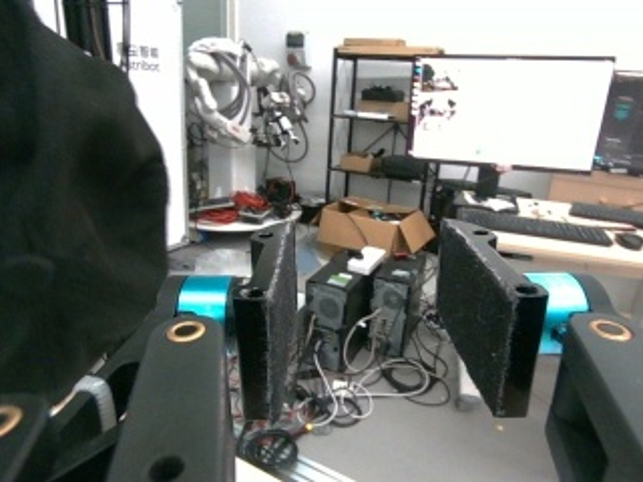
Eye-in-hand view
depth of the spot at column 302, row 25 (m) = 3.14
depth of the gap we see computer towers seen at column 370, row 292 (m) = 1.68
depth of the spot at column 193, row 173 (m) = 3.04
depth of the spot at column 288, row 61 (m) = 3.25
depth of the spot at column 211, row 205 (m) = 2.90
